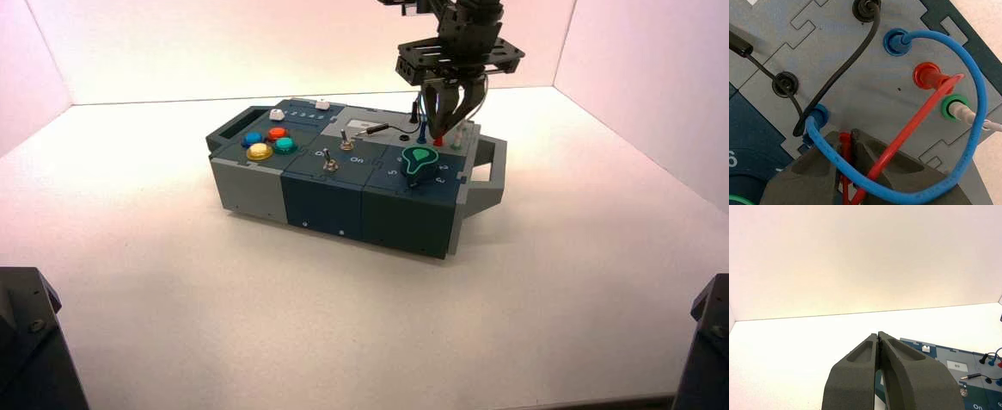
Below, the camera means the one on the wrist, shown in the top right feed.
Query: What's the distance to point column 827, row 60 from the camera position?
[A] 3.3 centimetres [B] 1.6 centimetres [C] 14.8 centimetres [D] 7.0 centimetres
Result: C
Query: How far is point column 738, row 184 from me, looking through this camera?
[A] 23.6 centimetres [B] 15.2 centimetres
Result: B
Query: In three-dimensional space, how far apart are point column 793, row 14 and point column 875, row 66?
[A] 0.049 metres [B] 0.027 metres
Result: A
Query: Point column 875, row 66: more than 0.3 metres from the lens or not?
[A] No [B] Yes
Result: A
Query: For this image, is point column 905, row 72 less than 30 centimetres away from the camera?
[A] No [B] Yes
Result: B
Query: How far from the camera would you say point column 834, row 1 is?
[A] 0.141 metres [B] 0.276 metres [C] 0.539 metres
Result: A
